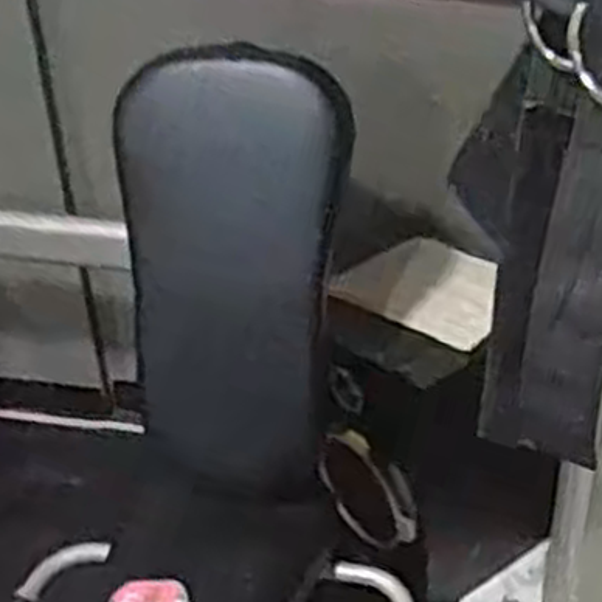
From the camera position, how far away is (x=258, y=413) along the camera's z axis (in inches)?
64.47

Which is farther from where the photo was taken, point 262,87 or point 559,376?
point 262,87

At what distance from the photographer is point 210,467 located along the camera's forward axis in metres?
1.627

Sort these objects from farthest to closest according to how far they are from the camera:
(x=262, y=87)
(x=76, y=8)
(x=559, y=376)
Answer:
(x=76, y=8)
(x=262, y=87)
(x=559, y=376)

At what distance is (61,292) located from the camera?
7.722 ft

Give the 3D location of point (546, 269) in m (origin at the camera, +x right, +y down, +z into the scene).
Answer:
(0.096, -0.012, 0.440)

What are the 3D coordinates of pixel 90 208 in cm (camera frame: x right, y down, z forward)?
(-40.5, -17.8, 228.0)

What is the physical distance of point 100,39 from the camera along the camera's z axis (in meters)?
2.063

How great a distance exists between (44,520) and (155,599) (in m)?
1.095

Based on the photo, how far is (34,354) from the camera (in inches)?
93.88

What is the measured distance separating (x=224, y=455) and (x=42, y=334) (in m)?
0.864

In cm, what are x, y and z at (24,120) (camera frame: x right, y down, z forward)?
(-50.6, -33.1, 218.0)

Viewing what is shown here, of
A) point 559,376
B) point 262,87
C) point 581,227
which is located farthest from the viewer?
point 262,87

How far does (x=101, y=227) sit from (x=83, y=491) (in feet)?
1.934

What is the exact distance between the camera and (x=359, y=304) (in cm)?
171.2

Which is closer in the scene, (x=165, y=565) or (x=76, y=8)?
(x=165, y=565)

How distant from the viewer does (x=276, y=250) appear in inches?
62.96

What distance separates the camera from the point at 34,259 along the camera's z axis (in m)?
2.292

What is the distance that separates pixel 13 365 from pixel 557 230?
6.753ft

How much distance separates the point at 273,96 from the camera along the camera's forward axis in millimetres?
1539

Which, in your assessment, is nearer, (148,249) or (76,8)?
(148,249)

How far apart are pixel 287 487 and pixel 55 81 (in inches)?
36.23

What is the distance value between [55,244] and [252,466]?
85.4 cm
